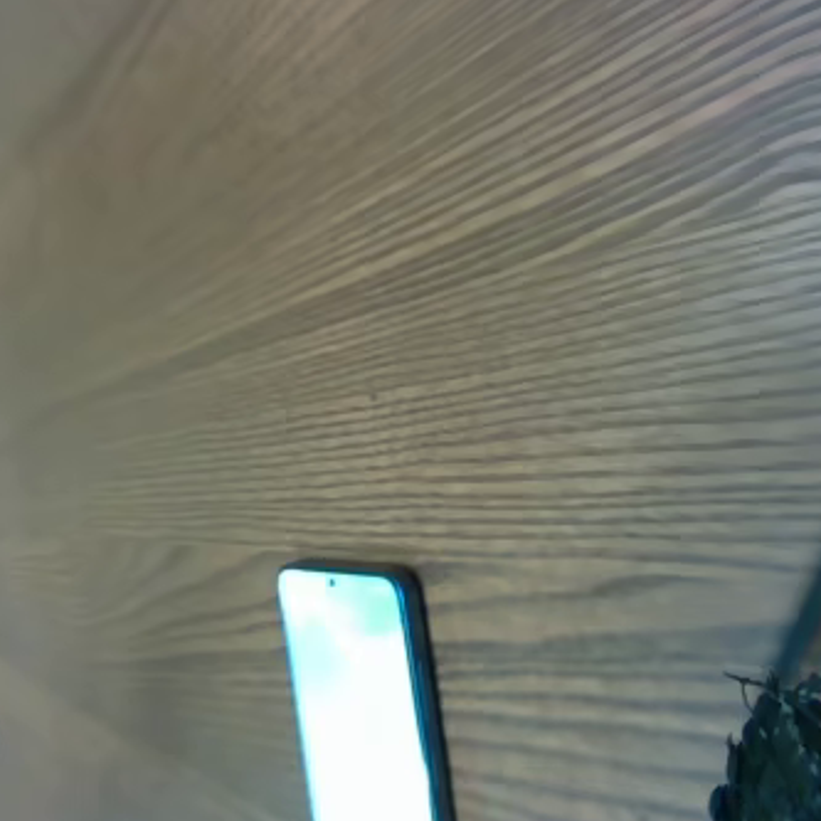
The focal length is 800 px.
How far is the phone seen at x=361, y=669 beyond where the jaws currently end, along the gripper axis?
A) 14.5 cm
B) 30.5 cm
A
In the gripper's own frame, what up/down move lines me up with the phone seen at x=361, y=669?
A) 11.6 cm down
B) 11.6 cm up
A
